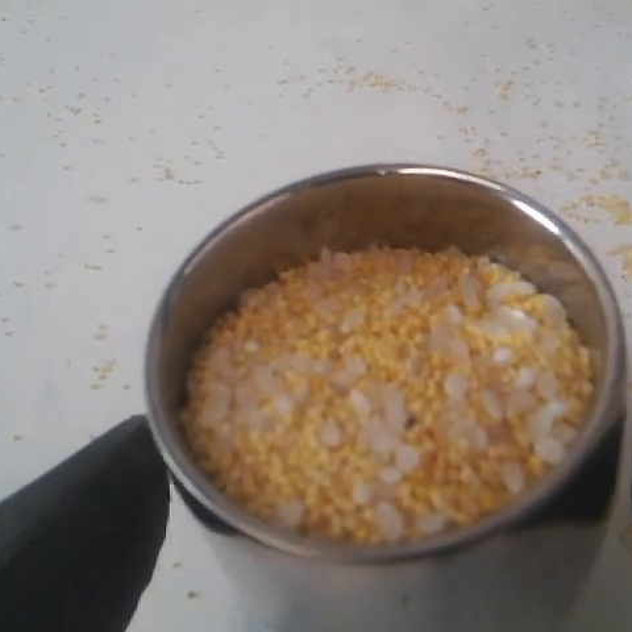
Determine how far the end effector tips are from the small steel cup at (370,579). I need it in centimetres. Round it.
Around 4 cm, I'd say.
